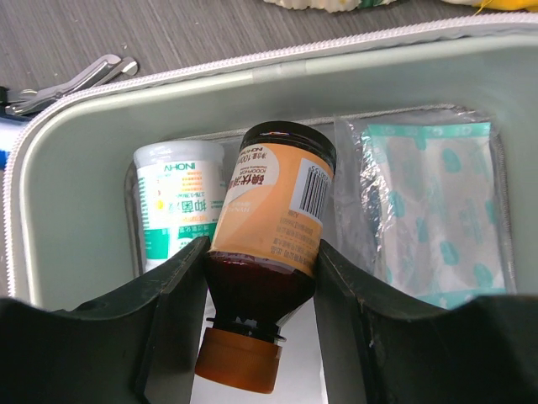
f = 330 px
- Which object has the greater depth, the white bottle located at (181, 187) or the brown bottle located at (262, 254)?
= white bottle
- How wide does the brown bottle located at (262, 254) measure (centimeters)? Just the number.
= 3.9
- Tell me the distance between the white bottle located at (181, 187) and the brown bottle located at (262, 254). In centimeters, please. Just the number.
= 6.0
